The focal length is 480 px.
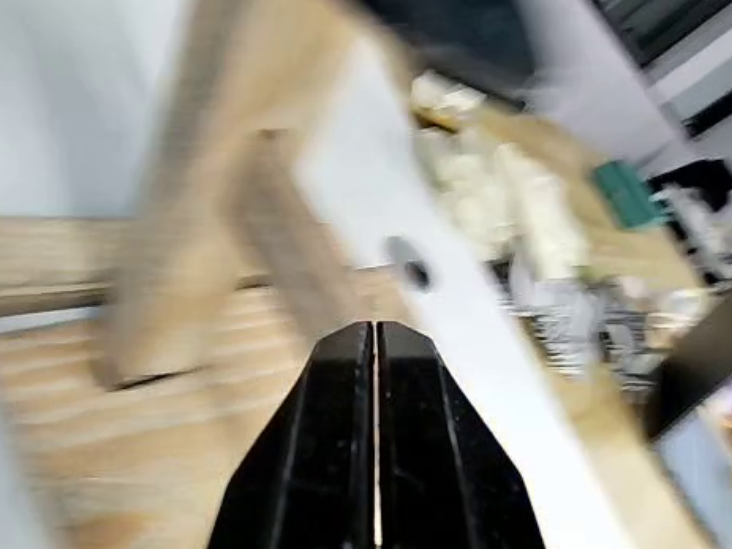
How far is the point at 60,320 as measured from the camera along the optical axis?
20.0cm

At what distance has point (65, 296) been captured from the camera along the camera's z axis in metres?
0.206

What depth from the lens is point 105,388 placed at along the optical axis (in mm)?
191

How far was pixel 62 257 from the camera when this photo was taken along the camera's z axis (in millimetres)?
217

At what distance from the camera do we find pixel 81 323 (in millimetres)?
203

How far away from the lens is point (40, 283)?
8.04 inches

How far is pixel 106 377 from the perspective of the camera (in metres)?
0.192

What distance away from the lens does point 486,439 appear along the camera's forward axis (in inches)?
2.51
